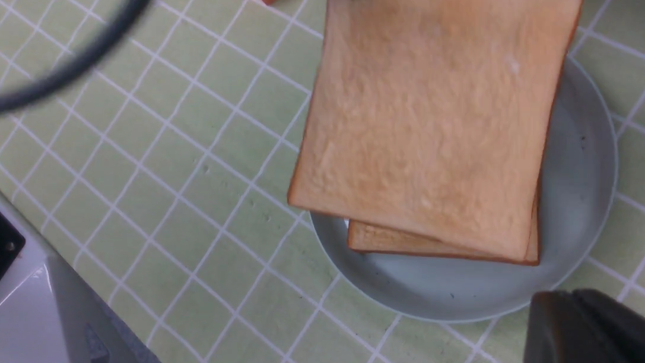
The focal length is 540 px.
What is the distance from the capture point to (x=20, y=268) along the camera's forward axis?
1.495 ft

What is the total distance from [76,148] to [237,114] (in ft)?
0.511

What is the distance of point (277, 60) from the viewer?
41.3 centimetres

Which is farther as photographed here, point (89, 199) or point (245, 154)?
point (89, 199)

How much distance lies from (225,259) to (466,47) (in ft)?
0.749

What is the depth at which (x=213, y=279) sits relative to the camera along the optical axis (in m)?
0.389

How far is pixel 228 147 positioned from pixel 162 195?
6.6cm

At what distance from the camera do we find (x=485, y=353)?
306mm

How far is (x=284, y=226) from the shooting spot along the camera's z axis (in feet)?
1.237

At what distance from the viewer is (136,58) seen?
470mm

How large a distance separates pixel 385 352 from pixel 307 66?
21.0 cm

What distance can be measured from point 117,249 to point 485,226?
0.979ft

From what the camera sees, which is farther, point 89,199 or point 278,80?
point 89,199

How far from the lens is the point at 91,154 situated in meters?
0.463

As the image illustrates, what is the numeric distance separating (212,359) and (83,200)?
0.179m

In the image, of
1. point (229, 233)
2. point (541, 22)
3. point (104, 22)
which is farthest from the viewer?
point (104, 22)

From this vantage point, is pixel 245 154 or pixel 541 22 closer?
pixel 541 22

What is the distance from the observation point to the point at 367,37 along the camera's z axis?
264 mm

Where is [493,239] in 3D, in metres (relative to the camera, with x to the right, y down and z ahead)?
(0.081, 0.027, 0.249)

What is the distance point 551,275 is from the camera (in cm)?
29.1

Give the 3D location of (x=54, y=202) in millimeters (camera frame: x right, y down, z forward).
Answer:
(-223, 18, 466)

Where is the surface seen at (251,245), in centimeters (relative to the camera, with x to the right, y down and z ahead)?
(-5.0, 4.5, 38.4)

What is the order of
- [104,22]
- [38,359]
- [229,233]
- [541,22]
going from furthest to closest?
[104,22]
[38,359]
[229,233]
[541,22]
